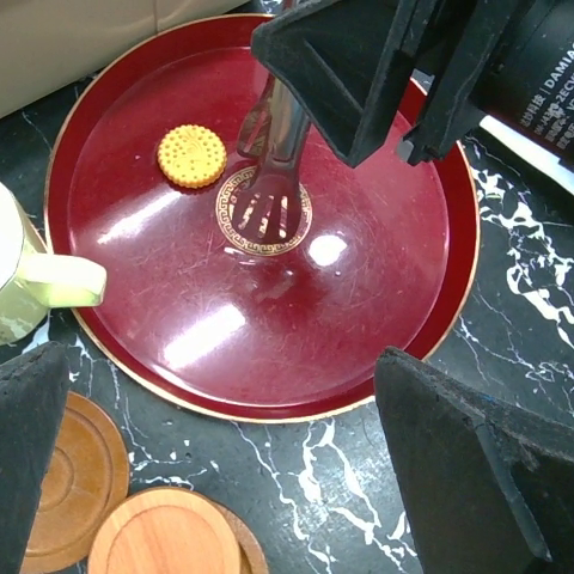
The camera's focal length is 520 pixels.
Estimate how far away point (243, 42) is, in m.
0.407
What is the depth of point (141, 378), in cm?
31.7
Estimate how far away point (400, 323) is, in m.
0.365
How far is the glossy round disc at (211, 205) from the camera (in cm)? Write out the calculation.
Real size ≈ 29.8 cm
Opposite edges: (60, 136), (455, 318)
Apparent size = √((455 − 60)² + (318 − 136)²) = 435 px
Depth = focal length × real size / apparent size = 520 × 29.8 / 435 = 35.6 cm
